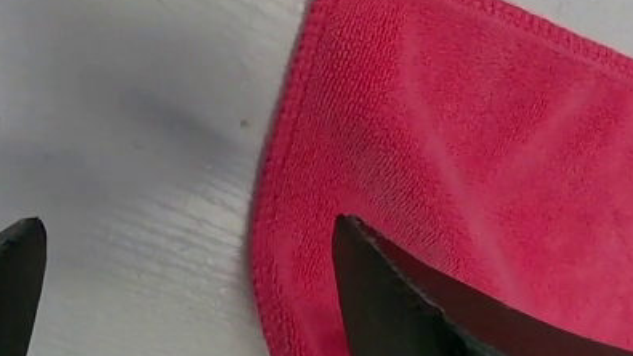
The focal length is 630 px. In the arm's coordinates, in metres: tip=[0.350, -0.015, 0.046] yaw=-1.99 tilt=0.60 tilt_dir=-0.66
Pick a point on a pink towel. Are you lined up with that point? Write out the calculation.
Pink towel: at (537, 164)
Where the gripper would land, going straight down: (175, 176)
Error right in the picture ~ 0.117 m
Error up in the picture ~ -0.003 m
Picture right, in the arm's axes = (cos(yaw), sin(yaw)) = (cos(-1.99), sin(-1.99)) = (-0.407, -0.913)
Picture up, in the arm's axes = (-sin(yaw), cos(yaw)) = (0.913, -0.407)
Move = error right * picture right + error up * picture up = 0.117 * (-0.407, -0.913) + (-0.003) * (0.913, -0.407) = (-0.050, -0.106) m
Target = tip + move = (0.350, -0.015) + (-0.050, -0.106) = (0.300, -0.121) m
Distance to move = sqrt((-0.050)**2 + (-0.106)**2) = 0.117 m
Lined up (within 0.02 m)? 0.117 >= 0.02, so no
